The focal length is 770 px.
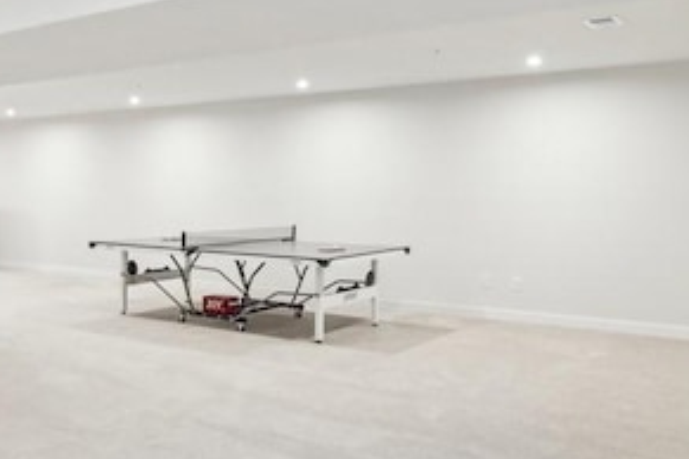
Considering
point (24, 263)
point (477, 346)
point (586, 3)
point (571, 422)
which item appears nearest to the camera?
point (586, 3)

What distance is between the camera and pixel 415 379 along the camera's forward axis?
5.28 m

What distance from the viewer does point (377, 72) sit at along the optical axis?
723 cm

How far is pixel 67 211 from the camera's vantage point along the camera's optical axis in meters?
10.8

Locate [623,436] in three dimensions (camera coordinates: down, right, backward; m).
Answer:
(1.06, 1.41, -4.25)

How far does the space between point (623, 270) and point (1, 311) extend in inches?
236

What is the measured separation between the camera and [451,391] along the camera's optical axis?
5.00 m

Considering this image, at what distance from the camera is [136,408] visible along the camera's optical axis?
438cm

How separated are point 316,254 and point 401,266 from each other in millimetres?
2047

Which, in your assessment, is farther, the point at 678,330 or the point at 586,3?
the point at 678,330

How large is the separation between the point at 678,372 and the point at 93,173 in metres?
7.80

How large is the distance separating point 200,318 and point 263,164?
244cm

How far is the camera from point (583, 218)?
7.39m

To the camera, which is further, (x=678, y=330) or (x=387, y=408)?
(x=678, y=330)

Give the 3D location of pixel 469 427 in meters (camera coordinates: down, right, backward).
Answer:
(1.05, 0.64, -4.29)

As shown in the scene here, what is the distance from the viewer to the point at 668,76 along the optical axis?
6978 mm

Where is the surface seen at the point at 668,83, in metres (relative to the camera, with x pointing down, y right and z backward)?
(-1.26, 2.73, -6.98)

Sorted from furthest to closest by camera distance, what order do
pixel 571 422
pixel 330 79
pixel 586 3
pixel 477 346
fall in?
pixel 330 79 → pixel 477 346 → pixel 571 422 → pixel 586 3

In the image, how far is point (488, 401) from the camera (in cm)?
482

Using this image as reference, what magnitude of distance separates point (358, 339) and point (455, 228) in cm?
199

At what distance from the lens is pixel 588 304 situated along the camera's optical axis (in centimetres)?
739

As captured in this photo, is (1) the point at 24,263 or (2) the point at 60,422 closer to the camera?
(2) the point at 60,422

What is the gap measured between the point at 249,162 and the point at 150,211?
1764 millimetres
